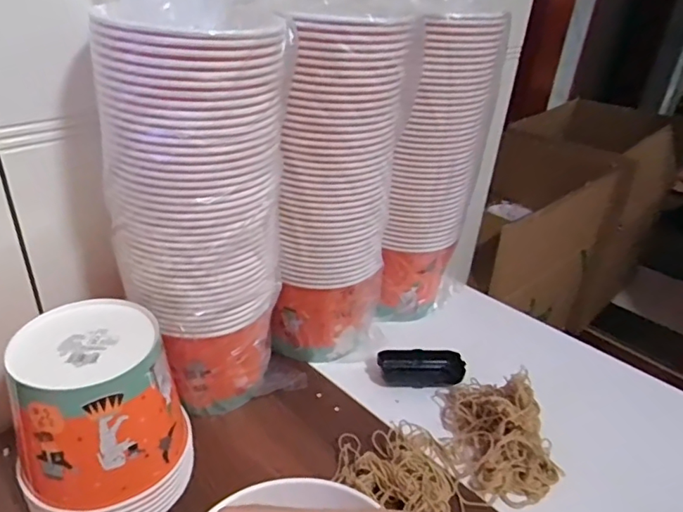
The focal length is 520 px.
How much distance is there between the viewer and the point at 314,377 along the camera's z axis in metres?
0.69

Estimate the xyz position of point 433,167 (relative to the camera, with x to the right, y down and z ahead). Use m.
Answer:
(0.115, -0.112, 0.679)

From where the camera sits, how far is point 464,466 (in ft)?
1.89

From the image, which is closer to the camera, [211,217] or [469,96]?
[211,217]

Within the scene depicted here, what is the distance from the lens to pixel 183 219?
18.26 inches

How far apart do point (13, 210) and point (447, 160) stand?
50.2 centimetres

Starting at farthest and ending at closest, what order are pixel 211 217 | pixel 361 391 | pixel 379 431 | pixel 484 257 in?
pixel 484 257, pixel 361 391, pixel 379 431, pixel 211 217

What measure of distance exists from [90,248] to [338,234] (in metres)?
0.28

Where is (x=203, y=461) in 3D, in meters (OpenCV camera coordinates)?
(-0.152, 0.225, 0.559)

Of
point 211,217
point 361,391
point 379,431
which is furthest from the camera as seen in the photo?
point 361,391

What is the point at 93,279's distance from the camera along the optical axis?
574 mm

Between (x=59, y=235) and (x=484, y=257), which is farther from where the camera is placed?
(x=484, y=257)

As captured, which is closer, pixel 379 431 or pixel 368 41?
pixel 368 41

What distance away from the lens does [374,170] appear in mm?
584

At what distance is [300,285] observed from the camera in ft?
2.06

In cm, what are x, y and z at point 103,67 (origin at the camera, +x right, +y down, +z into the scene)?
(-19.5, -15.4, 41.6)

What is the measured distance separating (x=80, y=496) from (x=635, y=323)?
8.064ft

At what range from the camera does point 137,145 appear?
17.01 inches

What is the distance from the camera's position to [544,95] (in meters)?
2.18

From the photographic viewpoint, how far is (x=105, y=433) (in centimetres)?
42.4

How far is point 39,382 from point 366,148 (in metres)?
0.38

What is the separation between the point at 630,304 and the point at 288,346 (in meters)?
2.16

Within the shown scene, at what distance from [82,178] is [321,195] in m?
0.25
